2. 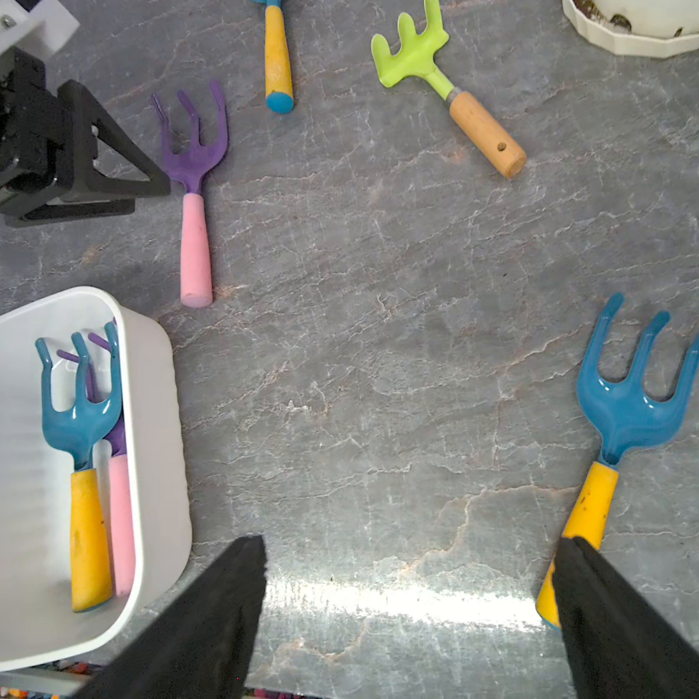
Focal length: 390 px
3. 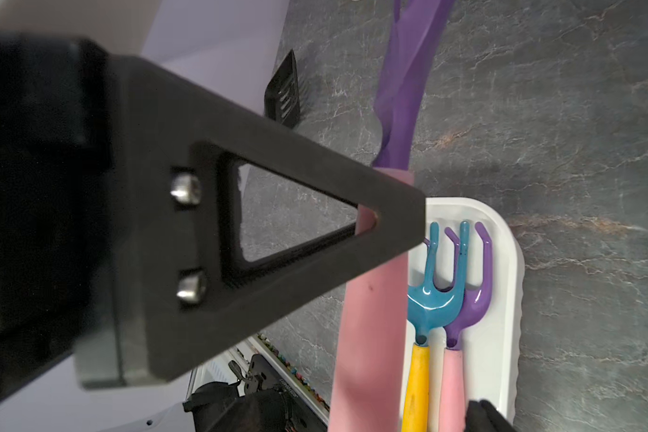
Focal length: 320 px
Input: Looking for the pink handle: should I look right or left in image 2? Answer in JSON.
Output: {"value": "left"}
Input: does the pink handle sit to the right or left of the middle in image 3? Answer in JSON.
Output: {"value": "right"}
